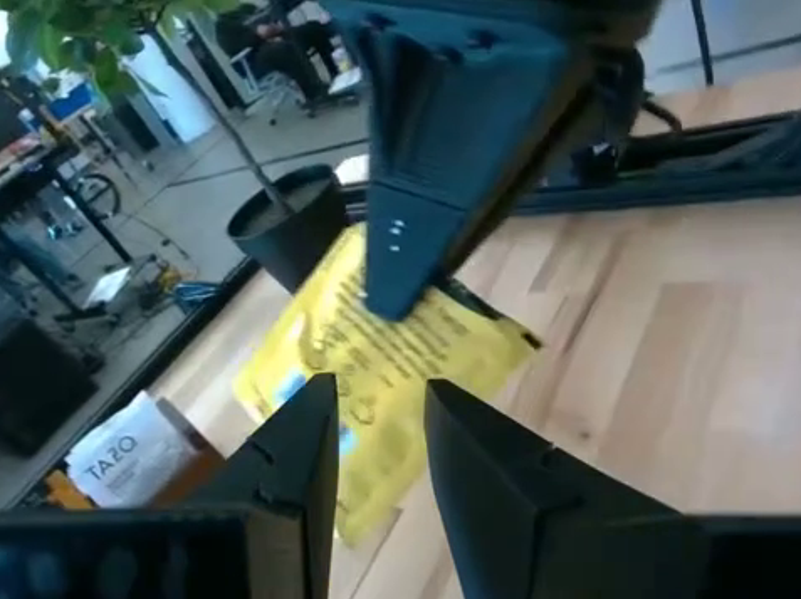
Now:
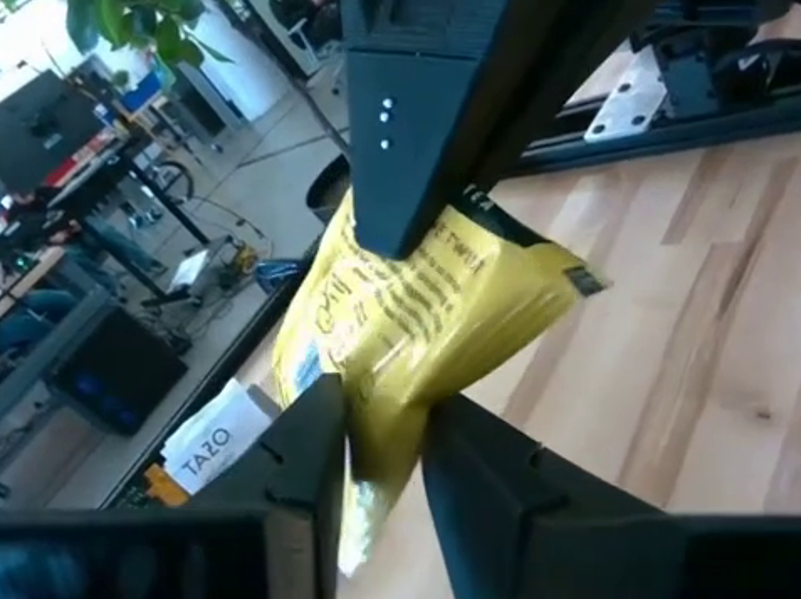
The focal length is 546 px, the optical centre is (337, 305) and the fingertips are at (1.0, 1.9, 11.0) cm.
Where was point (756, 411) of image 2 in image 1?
[580, 432]
